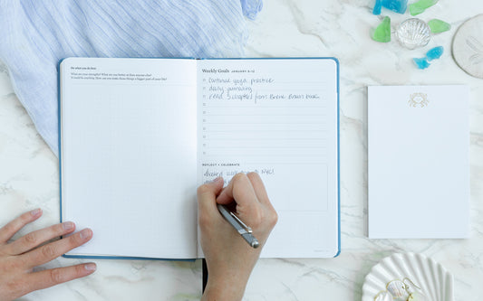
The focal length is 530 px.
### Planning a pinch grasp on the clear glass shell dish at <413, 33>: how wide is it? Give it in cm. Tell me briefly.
I'd put it at 3.8 cm.

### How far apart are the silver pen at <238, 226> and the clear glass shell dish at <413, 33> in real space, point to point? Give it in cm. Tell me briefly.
29.7 cm

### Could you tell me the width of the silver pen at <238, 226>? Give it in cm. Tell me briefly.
About 1.0 cm.

